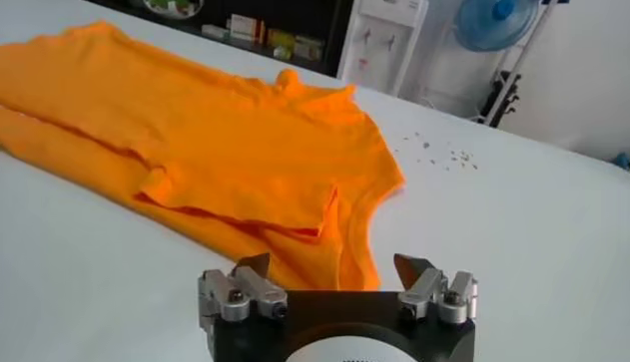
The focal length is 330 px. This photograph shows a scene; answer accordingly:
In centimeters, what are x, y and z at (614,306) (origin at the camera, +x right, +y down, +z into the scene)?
(27.2, 11.4, 29.5)

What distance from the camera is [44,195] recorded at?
0.27m

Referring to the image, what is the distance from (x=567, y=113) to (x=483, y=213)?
5.789 feet

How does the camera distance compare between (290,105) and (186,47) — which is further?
(186,47)

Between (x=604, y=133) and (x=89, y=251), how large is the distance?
7.274 ft

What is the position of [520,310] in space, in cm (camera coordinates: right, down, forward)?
(17.1, 10.8, 27.1)

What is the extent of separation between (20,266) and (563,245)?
1.582 feet

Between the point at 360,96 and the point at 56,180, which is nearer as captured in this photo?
the point at 56,180

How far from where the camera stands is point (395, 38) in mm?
1384

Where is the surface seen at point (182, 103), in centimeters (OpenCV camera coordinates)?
(-17.1, -10.0, 42.6)

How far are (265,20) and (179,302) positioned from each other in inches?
73.15

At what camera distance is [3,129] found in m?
0.32

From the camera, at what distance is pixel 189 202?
0.29 meters

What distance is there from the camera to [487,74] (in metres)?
1.68

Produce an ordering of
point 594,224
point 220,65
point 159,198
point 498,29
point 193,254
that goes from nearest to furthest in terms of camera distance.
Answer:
point 193,254 < point 159,198 < point 594,224 < point 220,65 < point 498,29

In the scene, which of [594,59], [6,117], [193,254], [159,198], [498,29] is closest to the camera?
[193,254]

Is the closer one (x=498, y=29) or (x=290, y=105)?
(x=290, y=105)

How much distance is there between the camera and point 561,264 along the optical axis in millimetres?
326

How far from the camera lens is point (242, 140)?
38.8 centimetres

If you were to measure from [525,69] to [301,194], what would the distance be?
5.815 feet

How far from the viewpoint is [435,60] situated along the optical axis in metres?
1.72

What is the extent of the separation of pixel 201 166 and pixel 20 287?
16.7 cm

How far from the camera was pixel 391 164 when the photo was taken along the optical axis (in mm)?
396
